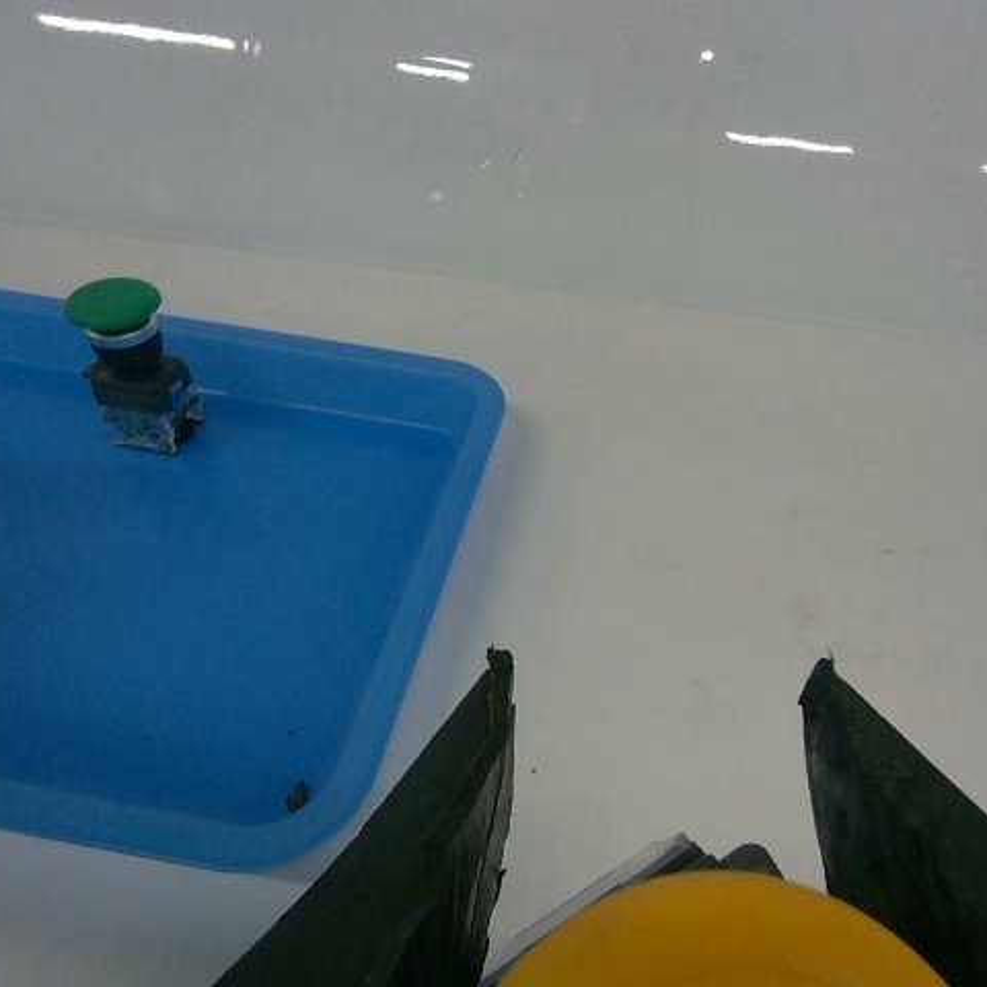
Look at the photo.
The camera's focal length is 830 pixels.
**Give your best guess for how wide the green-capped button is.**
approx. 1.5 inches

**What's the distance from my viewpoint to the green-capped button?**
approx. 13.8 inches

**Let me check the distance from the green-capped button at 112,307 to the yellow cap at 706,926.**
approx. 14.8 inches

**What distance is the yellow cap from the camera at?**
approx. 2.4 inches

